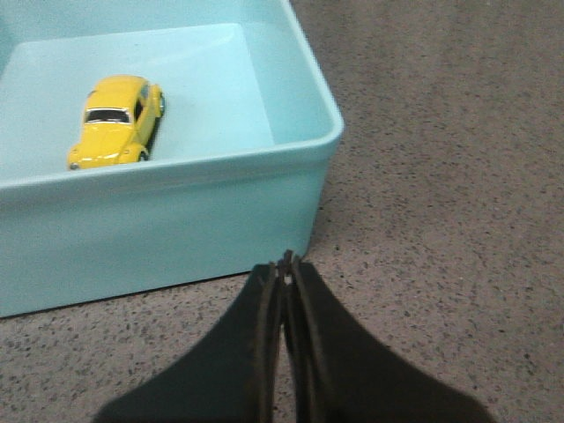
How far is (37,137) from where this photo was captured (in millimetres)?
332

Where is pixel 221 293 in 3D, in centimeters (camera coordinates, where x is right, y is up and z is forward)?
(-3.4, -5.7, 24.4)

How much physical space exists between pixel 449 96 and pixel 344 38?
129 mm

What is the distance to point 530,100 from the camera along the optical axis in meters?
0.366

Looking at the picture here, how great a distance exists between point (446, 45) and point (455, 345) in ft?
1.015

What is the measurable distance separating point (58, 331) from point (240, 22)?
338 mm

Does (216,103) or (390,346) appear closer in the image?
(390,346)

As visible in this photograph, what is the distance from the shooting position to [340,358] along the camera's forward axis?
0.236 feet

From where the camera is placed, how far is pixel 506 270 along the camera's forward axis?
254 millimetres

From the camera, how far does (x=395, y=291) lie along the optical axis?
246mm

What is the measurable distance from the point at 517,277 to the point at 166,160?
8.18 inches

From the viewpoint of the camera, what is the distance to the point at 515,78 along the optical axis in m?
0.387

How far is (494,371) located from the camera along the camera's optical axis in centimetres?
21.6

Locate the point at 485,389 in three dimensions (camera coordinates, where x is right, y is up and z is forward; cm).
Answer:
(9.8, -9.5, 21.0)

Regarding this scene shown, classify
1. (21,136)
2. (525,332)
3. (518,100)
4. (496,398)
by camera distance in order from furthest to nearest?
(518,100)
(21,136)
(525,332)
(496,398)

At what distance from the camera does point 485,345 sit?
225 millimetres

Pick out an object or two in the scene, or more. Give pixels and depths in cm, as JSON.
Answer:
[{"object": "yellow beetle", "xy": [115, 122], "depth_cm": 29.1}, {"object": "open blue box", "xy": [184, 216], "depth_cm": 19.5}]

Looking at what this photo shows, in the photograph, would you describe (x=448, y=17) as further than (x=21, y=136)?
Yes
